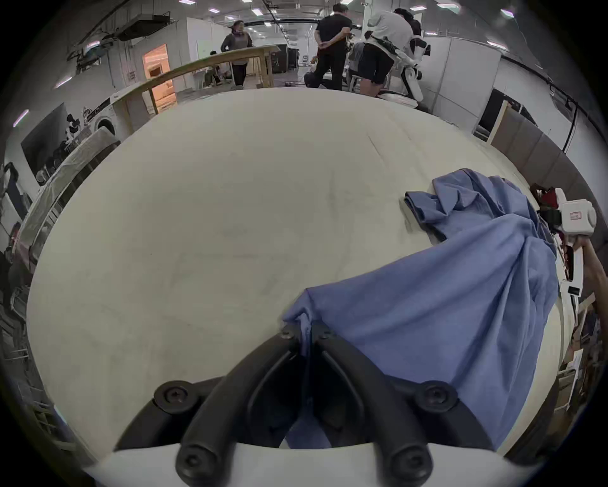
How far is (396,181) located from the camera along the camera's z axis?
0.207m

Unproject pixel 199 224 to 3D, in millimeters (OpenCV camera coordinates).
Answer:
(-105, -20, 160)

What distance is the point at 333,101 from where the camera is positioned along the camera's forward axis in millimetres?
458

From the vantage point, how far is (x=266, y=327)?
0.374ft

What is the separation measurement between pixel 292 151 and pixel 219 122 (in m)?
0.266

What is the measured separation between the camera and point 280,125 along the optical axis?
0.992ft

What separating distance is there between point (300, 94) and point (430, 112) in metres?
3.208

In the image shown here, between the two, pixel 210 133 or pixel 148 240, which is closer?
pixel 148 240

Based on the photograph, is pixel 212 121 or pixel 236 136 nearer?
pixel 236 136

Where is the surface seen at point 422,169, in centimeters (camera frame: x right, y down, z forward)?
(19.0, -12.0, 23.4)

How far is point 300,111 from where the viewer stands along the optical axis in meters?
0.362

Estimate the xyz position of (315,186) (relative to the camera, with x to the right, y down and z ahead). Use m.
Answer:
(0.012, -0.064, 0.191)

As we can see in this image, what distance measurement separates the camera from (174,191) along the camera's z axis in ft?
0.629

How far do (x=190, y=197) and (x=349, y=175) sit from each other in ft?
0.634

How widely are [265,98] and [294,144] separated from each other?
0.436 metres

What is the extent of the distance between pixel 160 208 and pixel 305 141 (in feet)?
0.755

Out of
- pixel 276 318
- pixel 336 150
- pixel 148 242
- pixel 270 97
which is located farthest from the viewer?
pixel 270 97

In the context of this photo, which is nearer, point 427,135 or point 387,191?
point 387,191

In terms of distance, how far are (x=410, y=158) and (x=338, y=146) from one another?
0.128 meters

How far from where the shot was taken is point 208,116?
0.385 m

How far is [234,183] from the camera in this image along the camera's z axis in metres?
0.193

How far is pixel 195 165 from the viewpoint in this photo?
22.4cm

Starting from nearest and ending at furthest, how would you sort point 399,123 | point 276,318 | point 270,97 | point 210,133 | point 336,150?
point 276,318 → point 336,150 → point 210,133 → point 399,123 → point 270,97
